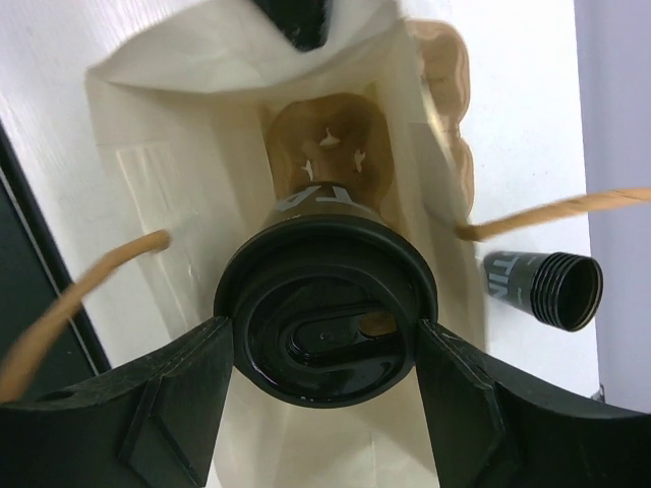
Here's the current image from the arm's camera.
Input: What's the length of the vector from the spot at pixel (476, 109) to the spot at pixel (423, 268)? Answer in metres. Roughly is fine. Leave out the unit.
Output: 0.43
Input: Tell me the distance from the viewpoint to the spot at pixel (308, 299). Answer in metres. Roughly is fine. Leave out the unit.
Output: 0.15
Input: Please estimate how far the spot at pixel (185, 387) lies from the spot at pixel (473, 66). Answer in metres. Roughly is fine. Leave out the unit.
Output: 0.52
